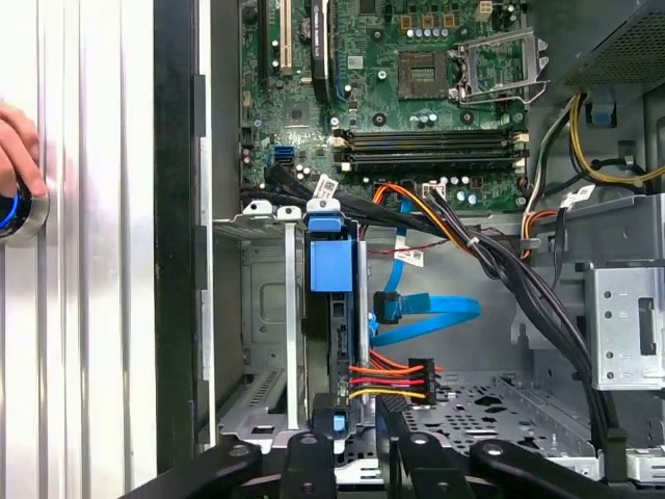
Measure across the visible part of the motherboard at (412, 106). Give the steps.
Physical size ≈ 24.1 cm
Endpoints: (241, 106), (524, 106)
Size in the image = 524 - 241 = 283 px
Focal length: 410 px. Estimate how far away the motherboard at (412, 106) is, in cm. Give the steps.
Distance from the camera = focal length × physical size / size in the image = 410 × 24.1 / 283 = 34.9 cm
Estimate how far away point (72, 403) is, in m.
0.375
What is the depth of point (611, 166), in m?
0.354
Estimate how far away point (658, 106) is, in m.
0.345
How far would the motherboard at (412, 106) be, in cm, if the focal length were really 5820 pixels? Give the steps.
Distance from the camera = focal length × physical size / size in the image = 5820 × 24.1 / 283 = 495.6 cm
